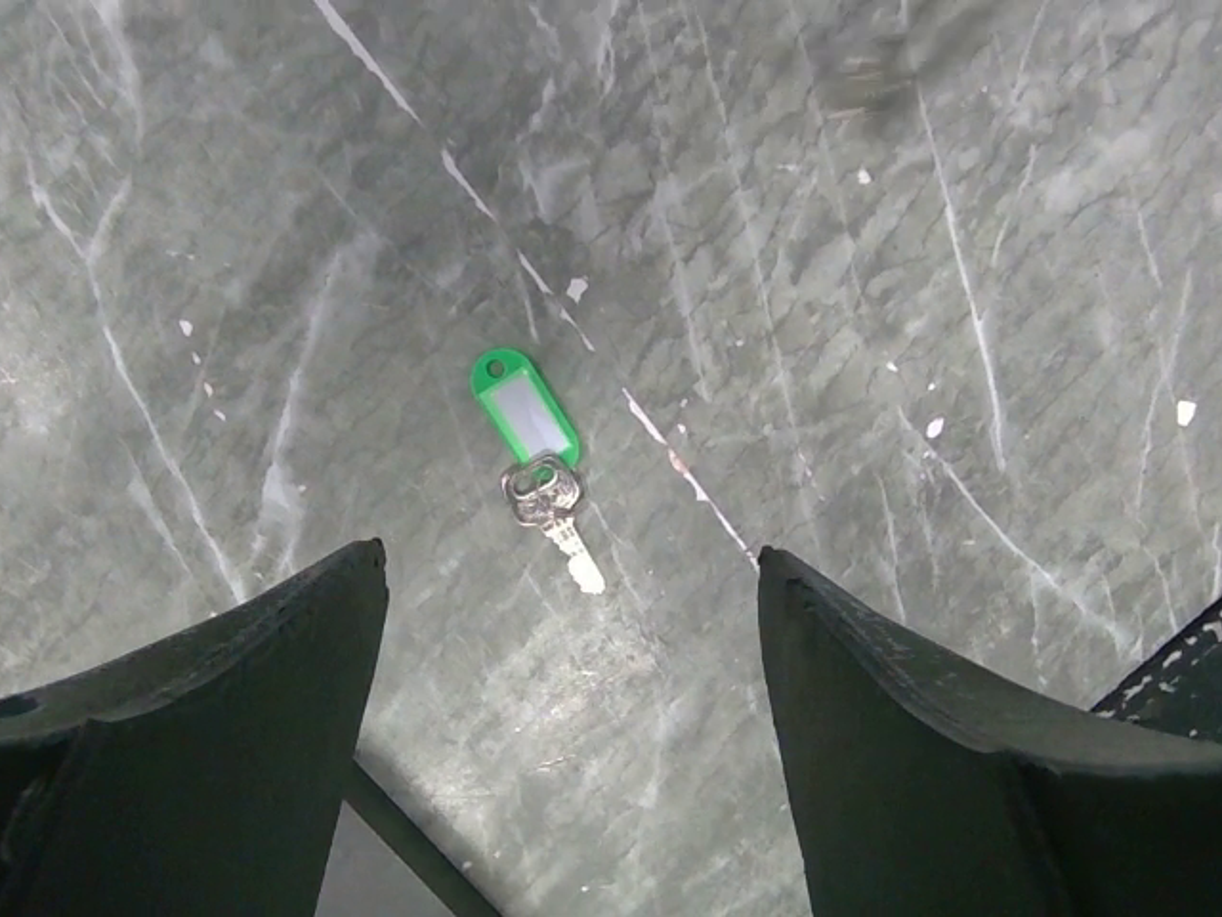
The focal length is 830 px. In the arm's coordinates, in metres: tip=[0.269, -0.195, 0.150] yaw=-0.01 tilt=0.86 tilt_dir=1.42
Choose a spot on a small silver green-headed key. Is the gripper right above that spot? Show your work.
Small silver green-headed key: at (541, 482)
Where the gripper would land: (525, 497)
Gap right in the picture: about 0.006 m
Gap up in the picture: about 0.006 m
Picture right, in the arm's axes = (cos(yaw), sin(yaw)) = (cos(-0.01), sin(-0.01)) = (1.000, -0.010)
Picture up, in the arm's axes = (-sin(yaw), cos(yaw)) = (0.010, 1.000)
Move = gap right * picture right + gap up * picture up = 0.006 * (1.000, -0.010) + 0.006 * (0.010, 1.000) = (0.006, 0.006) m
New position = tip + move = (0.269, -0.195) + (0.006, 0.006) = (0.275, -0.189) m
Length of the move = sqrt(0.006^2 + 0.006^2) = 0.008 m
Lined up (within 0.02 m)? 0.008 < 0.02, so yes
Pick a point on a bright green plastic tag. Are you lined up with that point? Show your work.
Bright green plastic tag: at (512, 392)
Where the gripper would land: (525, 497)
Gap right in the picture: about -0.004 m
Gap up in the picture: about 0.036 m
Picture right, in the arm's axes = (cos(yaw), sin(yaw)) = (cos(-0.01), sin(-0.01)) = (1.000, -0.010)
Picture up, in the arm's axes = (-sin(yaw), cos(yaw)) = (0.010, 1.000)
Move = gap right * picture right + gap up * picture up = -0.004 * (1.000, -0.010) + 0.036 * (0.010, 1.000) = (-0.004, 0.036) m
New position = tip + move = (0.269, -0.195) + (-0.004, 0.036) = (0.265, -0.159) m
Length of the move = sqrt((-0.004)^2 + 0.036^2) = 0.036 m
Lined up (within 0.02 m)? 0.036 >= 0.02, so no
